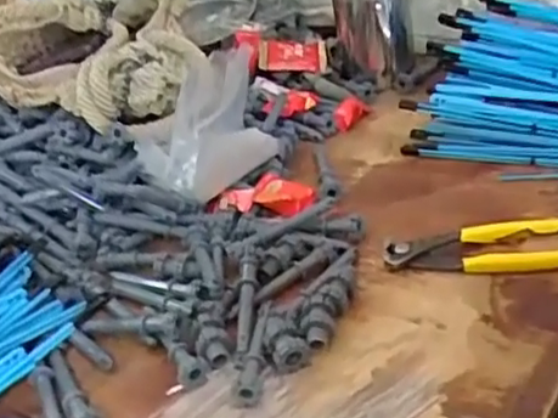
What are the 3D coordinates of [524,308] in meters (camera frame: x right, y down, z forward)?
(0.166, 0.067, 0.510)

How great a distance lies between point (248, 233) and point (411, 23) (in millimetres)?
360

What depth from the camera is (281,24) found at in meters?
0.85

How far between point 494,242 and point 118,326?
287 millimetres

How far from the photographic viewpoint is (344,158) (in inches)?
28.50

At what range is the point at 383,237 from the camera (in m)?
0.60

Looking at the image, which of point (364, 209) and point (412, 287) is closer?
point (412, 287)

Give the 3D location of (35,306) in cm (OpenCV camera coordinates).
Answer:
(-18.0, 7.3, 58.6)

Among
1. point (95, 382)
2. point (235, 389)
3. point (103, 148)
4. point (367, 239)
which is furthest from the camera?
point (103, 148)

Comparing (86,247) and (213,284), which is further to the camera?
(86,247)

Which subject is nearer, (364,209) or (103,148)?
(364,209)

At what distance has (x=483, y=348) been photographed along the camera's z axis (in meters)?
0.50

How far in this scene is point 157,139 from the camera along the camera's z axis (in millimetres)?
705

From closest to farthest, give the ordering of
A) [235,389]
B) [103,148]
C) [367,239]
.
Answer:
[235,389]
[367,239]
[103,148]

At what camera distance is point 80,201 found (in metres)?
0.67

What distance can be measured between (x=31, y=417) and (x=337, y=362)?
21.0cm

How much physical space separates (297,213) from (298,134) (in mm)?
136

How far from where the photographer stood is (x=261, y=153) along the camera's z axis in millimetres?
712

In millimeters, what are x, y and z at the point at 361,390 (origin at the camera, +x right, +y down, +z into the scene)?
(52, 115, 485)

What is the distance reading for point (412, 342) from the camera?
20.27 inches

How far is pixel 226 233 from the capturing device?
24.98 inches

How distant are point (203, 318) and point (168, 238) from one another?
0.399 ft

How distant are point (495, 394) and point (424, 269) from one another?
12.5 centimetres
